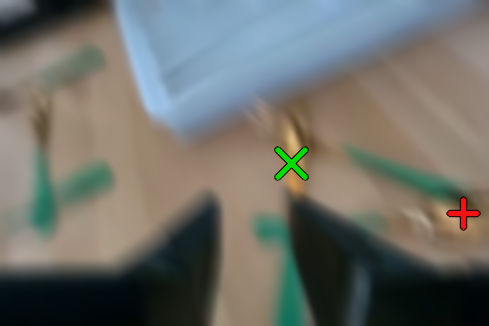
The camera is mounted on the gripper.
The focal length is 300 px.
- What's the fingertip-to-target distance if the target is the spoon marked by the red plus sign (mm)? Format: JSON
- {"result_mm": 180}
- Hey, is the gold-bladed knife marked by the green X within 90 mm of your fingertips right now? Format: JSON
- {"result": false}
